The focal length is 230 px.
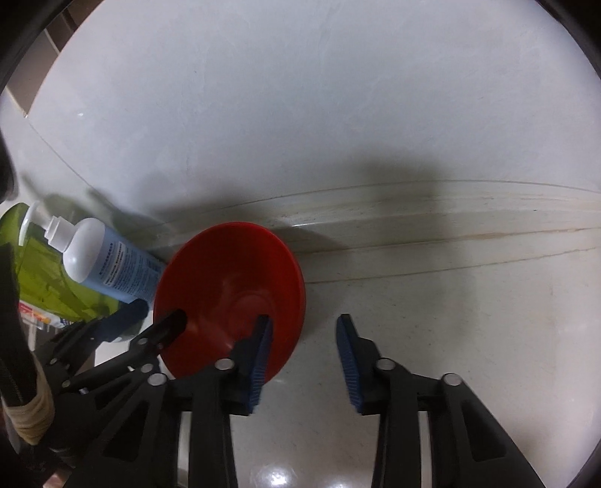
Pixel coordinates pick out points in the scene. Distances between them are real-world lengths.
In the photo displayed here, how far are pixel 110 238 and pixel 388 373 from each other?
21.5cm

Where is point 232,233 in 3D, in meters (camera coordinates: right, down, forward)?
(-0.051, -0.018, 0.160)

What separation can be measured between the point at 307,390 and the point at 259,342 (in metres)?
0.089

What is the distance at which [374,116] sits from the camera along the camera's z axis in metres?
0.098

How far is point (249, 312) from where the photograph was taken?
0.182 m

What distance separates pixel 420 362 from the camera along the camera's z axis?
142 millimetres

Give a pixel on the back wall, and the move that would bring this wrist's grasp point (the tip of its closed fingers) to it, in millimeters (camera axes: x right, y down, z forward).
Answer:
(301, 131), offset (-3, -103, -20)

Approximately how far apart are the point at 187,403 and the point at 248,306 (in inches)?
4.72

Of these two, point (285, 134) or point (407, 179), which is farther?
point (407, 179)

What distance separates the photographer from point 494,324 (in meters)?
0.134

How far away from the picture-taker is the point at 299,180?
0.471 ft

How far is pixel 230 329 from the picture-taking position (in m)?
0.178

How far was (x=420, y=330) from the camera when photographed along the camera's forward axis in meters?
0.152

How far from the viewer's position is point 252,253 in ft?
0.553

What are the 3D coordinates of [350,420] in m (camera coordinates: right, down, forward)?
(0.034, 0.118, 0.136)

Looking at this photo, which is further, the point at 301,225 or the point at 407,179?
the point at 301,225

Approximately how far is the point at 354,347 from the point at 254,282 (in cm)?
11.2

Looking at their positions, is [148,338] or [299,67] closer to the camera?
[299,67]
